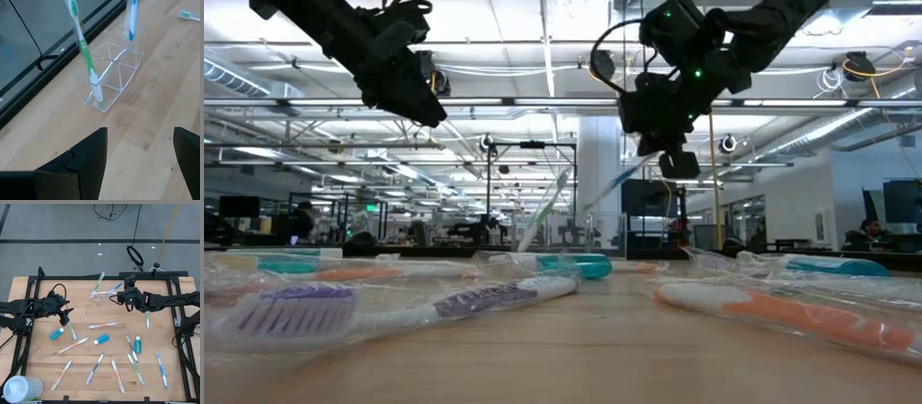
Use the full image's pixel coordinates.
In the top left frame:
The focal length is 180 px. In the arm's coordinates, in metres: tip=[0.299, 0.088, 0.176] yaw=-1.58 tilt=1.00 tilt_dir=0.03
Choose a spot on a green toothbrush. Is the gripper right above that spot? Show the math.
Green toothbrush: pixel (85, 55)
Going straight down, the gripper lands at: (137, 193)
Gap right in the picture ≈ -0.081 m
Gap up in the picture ≈ 0.200 m
Picture right, in the arm's axes = (cos(yaw), sin(yaw)) = (cos(-1.58), sin(-1.58)) = (-0.009, -1.000)
Picture up, in the arm's axes = (-sin(yaw), cos(yaw)) = (1.000, -0.009)
Move = gap right × picture right + gap up × picture up = -0.081 × (-0.009, -1.000) + 0.200 × (1.000, -0.009) = (0.201, 0.079) m
New position = tip + move = (0.299, 0.088) + (0.201, 0.079) = (0.500, 0.167) m
Distance to move = √(0.201² + 0.079²) = 0.216 m
Lined up (within 0.02 m)? 0.216 ≥ 0.02, so no
